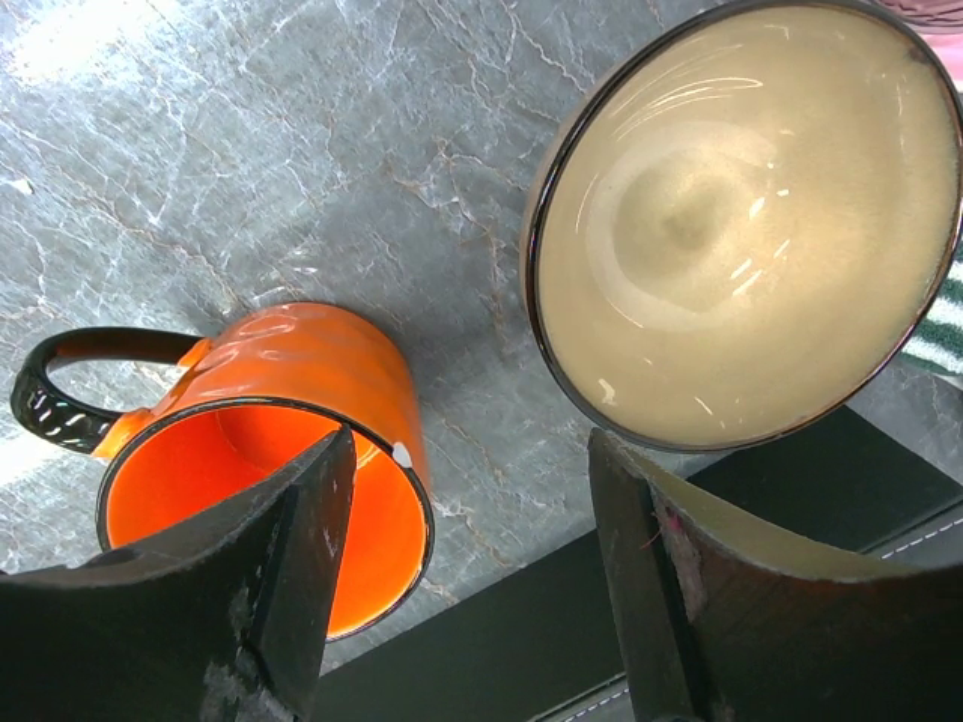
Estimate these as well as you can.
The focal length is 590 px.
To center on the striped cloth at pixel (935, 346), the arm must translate right.
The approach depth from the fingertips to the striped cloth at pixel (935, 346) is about 7 centimetres.
